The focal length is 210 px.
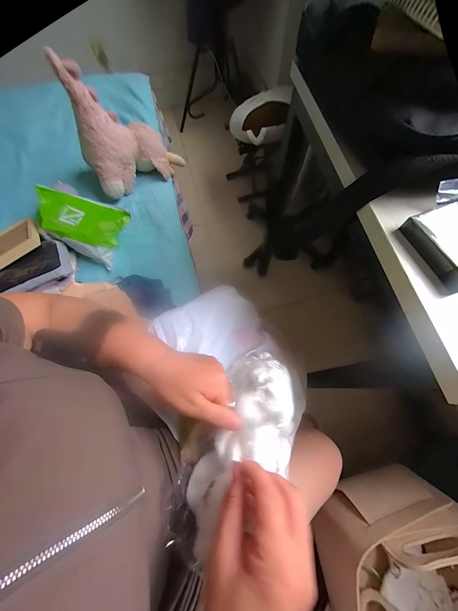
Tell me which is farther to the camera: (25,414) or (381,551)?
(381,551)

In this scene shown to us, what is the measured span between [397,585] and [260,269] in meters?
1.03

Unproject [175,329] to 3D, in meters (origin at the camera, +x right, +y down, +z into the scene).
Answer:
(-0.087, 0.038, 0.340)

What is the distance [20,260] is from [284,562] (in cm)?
69.6

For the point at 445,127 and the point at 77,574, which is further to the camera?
the point at 445,127

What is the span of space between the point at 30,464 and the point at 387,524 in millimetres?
550

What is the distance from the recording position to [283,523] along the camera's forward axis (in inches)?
5.99

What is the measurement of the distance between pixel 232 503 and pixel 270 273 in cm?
98.3

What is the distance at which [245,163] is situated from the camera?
128.8 centimetres

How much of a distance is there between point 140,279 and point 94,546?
1.673 ft

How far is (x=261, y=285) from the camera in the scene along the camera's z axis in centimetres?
110.0

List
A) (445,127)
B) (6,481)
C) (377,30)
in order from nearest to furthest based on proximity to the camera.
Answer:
(6,481) → (445,127) → (377,30)

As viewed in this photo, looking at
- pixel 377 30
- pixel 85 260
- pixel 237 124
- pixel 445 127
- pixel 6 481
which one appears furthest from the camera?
pixel 237 124

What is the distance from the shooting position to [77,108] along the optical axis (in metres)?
0.52

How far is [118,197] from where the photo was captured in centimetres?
66.7

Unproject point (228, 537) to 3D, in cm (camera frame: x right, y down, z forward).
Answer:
(-0.1, 17.8, 15.9)

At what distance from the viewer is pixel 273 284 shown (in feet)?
3.58

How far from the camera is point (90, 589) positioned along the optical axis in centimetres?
13.4

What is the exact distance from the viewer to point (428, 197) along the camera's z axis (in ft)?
0.79

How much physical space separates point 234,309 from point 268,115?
97.7 centimetres

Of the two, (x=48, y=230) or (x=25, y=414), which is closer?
(x=25, y=414)

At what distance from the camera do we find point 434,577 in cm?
45.8

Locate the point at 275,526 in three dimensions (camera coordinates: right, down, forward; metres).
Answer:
(0.033, 0.159, 0.149)
